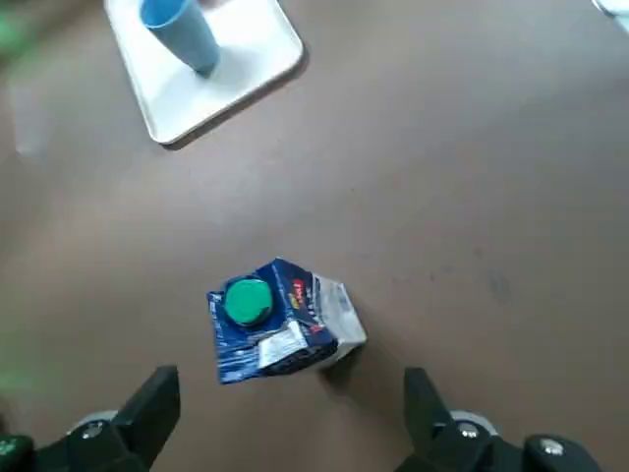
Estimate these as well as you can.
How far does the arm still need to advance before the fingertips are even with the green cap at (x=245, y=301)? 11.4 cm
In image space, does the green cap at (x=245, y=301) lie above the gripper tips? yes
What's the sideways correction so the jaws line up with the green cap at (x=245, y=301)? left by 4.2 cm
